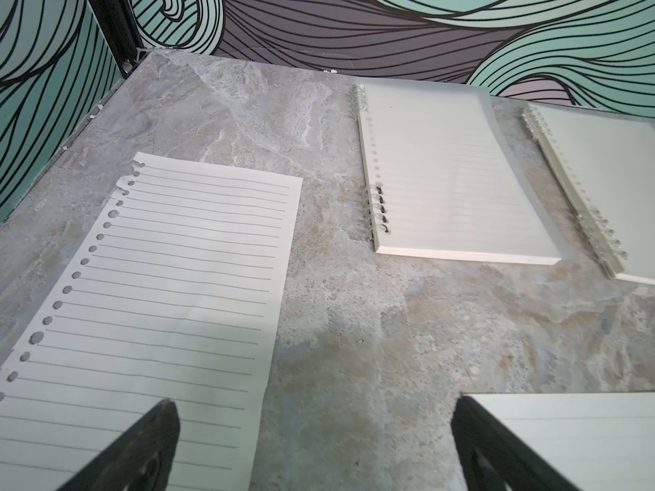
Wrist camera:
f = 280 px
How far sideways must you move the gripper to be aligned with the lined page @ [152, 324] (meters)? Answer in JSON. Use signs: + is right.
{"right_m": -0.100}
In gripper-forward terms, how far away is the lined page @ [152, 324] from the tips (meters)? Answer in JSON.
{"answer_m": 0.070}
